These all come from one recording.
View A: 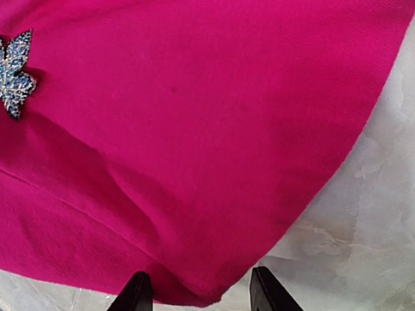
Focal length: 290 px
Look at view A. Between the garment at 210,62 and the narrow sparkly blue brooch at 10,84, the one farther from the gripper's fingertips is the narrow sparkly blue brooch.
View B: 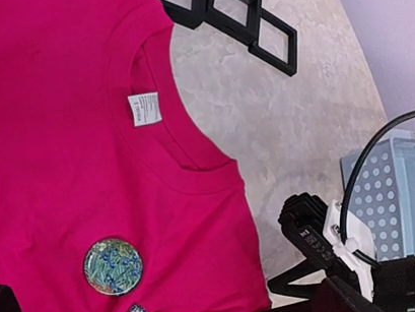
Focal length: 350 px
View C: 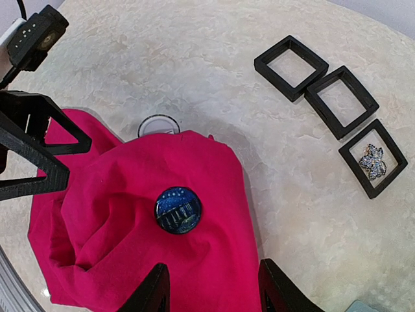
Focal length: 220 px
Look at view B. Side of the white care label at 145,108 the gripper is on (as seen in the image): right
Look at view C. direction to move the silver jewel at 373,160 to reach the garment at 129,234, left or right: left
